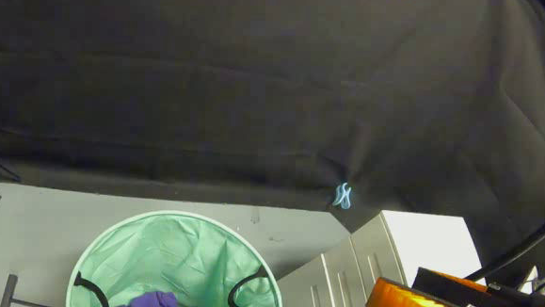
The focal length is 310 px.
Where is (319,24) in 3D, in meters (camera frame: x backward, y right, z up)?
(-0.658, 0.138, 0.341)

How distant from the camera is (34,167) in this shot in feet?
2.383

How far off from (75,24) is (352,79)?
0.682m

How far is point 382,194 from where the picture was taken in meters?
1.249

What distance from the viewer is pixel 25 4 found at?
38.4 centimetres

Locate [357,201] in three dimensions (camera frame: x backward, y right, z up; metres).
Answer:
(-1.315, 0.392, -0.224)

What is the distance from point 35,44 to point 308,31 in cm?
61.3

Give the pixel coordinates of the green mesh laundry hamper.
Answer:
(160, 250)

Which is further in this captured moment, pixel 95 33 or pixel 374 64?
pixel 374 64

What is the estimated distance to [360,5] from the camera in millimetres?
620

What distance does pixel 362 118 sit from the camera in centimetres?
90.6

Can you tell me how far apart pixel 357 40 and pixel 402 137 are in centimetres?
43.1

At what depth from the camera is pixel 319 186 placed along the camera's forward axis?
119.0 centimetres

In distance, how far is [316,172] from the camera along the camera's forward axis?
43.72 inches

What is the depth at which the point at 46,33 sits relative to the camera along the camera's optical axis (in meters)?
0.462

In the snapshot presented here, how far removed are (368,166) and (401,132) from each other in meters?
0.211
